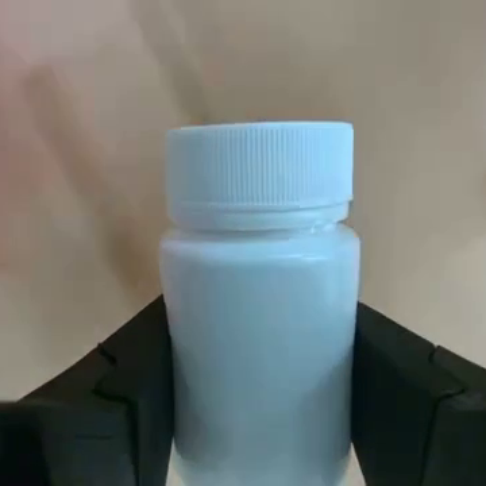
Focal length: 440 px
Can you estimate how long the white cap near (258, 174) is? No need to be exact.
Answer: 3 cm.
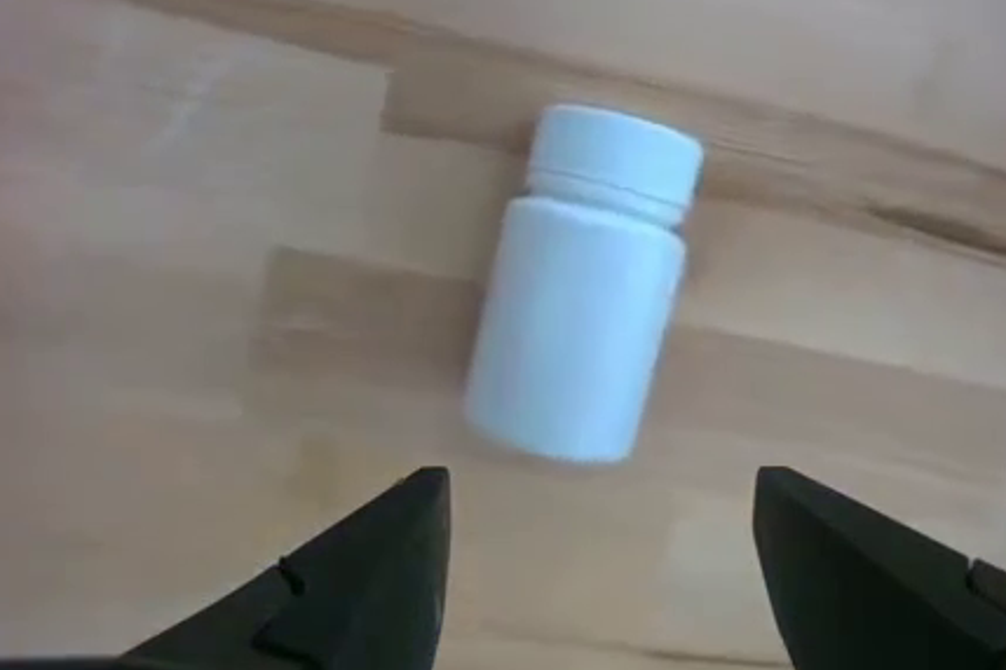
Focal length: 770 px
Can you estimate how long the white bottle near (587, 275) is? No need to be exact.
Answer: 8 cm.
